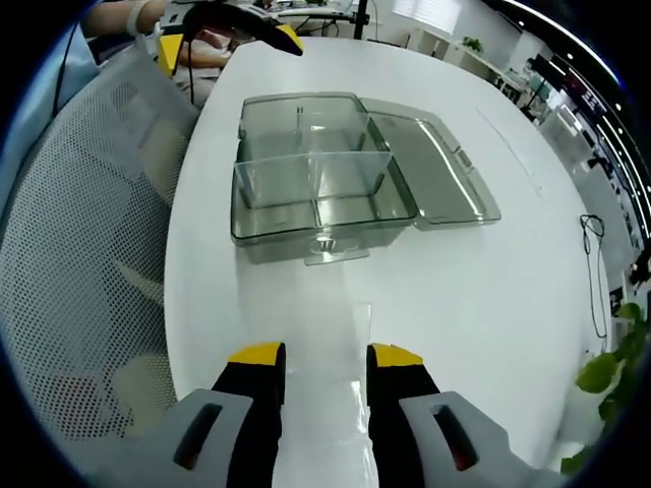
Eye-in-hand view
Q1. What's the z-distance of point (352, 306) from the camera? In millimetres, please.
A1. From the viewpoint of this photo, point (352, 306) is 149 mm away.

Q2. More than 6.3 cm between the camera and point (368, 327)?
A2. yes

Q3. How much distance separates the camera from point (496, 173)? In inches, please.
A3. Looking through the camera, point (496, 173) is about 9 in away.

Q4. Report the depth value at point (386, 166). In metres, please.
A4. In camera coordinates, point (386, 166) has a depth of 0.15 m.

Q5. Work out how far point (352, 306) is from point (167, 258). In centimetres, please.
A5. The straight-line distance between point (352, 306) and point (167, 258) is 16 cm.

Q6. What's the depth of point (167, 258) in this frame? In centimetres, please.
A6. Point (167, 258) has a depth from the camera of 15 cm.

